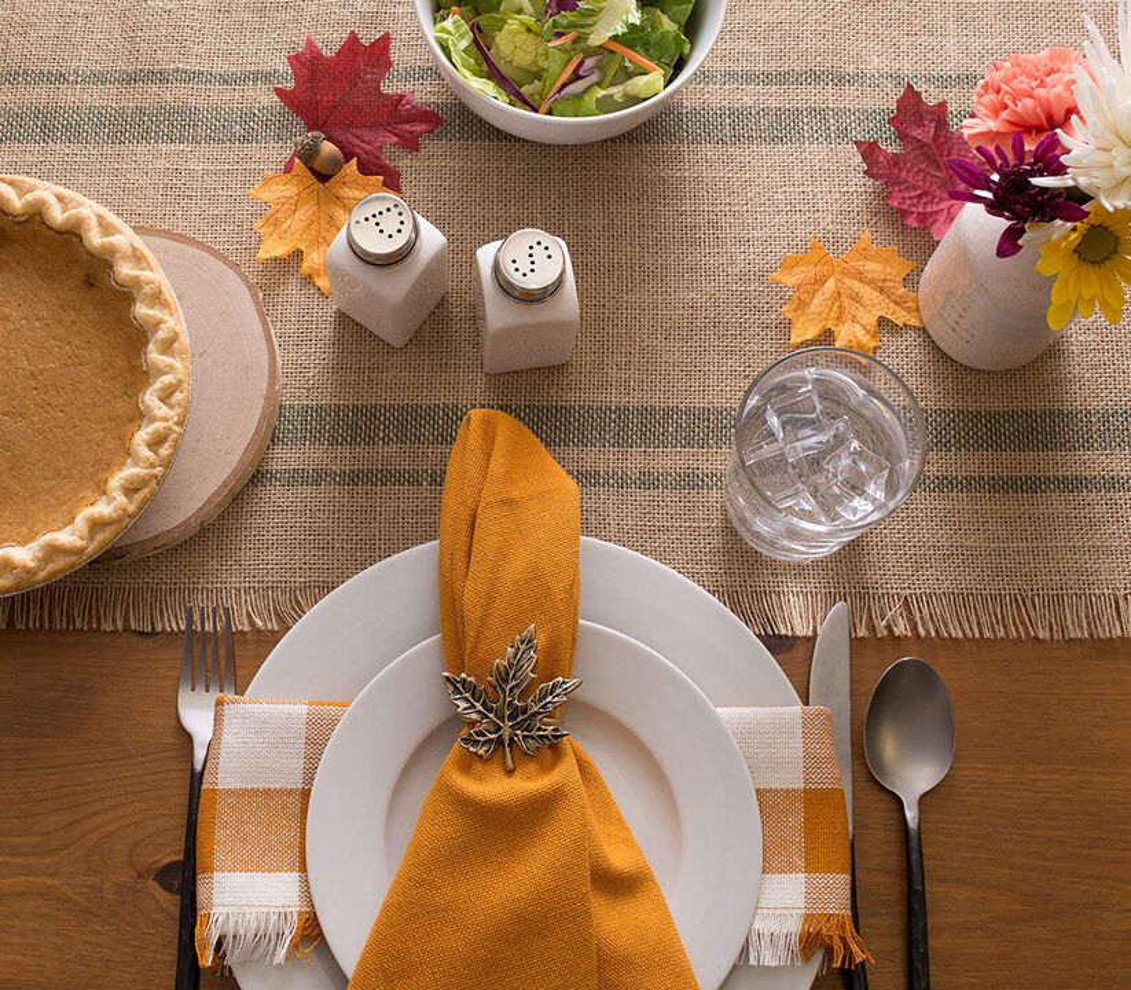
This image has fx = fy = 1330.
I'd like the distance from the camera to the round wood slice trivet seen at (215, 395). In cm, please. Round it. Tell me briefly.
Answer: The z-distance from the camera to the round wood slice trivet seen at (215, 395) is 64cm.
the depth at the white salt shaker seen at (388, 267) (cm)? Round it. Tell me briefly.
Answer: Along the camera's viewing axis, the white salt shaker seen at (388, 267) is 60cm out.
How much distance separates the camera from the spoon bowl seen at (910, 730) (cm)? Round it. Tell me briefly.
Answer: In camera coordinates, the spoon bowl seen at (910, 730) has a depth of 63cm.
I'd like the distance from the camera to the drinking glass seen at (822, 451). In cm, please. Round it. Tell me briefly.
Answer: Seen from the camera, the drinking glass seen at (822, 451) lies at a depth of 64cm.
